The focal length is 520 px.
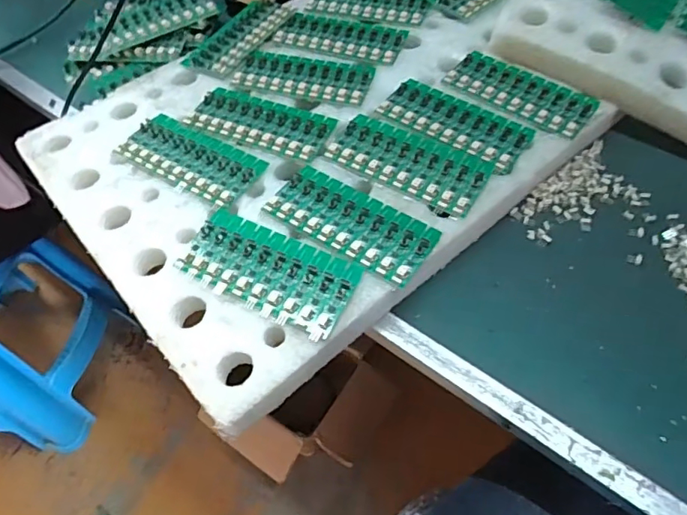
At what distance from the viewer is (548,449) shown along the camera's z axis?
0.352 m

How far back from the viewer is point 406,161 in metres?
0.455

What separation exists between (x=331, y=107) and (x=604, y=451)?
36.7 centimetres

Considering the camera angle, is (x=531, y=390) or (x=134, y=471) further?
(x=134, y=471)

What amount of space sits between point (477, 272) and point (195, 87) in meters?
0.339

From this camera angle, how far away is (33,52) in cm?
66.5

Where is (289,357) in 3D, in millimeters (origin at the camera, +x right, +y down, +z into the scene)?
(-37, 70, 368)

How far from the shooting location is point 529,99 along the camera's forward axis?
487mm

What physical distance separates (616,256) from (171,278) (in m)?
0.360

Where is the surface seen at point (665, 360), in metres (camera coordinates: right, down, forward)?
(0.236, 0.075, 0.379)

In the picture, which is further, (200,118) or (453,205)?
(200,118)

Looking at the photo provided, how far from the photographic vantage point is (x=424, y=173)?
44.6 cm

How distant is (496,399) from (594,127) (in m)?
0.271

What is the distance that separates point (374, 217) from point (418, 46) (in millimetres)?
239

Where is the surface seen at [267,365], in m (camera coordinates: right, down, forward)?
(-0.053, 0.076, 0.368)

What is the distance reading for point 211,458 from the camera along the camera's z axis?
3.583ft

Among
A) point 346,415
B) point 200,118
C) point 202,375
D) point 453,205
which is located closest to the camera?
point 202,375

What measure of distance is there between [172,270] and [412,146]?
22.8 centimetres

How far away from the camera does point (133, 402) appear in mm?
1161

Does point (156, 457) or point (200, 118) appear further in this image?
point (156, 457)

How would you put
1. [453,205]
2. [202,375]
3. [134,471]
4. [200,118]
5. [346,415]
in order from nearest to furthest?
[202,375] → [453,205] → [200,118] → [346,415] → [134,471]

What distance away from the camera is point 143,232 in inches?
17.24

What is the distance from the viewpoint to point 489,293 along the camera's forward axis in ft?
1.372
